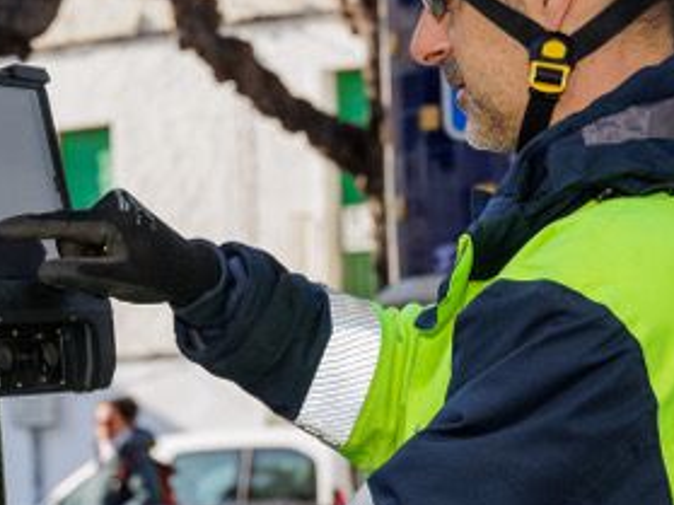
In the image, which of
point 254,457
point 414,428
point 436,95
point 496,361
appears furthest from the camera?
point 254,457

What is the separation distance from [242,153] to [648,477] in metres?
26.6

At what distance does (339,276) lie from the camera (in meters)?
27.5

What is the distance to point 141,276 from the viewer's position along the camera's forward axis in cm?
256

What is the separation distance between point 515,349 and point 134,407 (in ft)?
39.6

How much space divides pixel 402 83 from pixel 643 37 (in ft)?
23.6

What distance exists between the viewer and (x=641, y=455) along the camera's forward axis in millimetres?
2082

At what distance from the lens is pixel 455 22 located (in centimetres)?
253

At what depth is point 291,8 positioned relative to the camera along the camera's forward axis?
27.9 m

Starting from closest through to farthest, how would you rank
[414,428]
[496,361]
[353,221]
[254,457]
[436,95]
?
[496,361], [414,428], [436,95], [254,457], [353,221]

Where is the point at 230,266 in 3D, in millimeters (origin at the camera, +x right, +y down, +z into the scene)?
(-121, 16, 2863)

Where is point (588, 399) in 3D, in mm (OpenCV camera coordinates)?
(204, 120, 2059)

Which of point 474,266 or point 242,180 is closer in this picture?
point 474,266

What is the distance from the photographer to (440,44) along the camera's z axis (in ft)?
8.39

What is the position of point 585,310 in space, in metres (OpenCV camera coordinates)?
(0.20, 0.05, 2.08)

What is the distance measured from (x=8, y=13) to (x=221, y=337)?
344 inches

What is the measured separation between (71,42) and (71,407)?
14.9 feet

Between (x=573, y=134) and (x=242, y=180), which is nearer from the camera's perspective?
(x=573, y=134)

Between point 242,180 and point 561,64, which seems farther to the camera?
point 242,180

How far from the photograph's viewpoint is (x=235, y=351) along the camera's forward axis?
2886 mm

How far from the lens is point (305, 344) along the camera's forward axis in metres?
2.93

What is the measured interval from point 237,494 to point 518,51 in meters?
15.7

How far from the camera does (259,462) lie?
59.6 feet
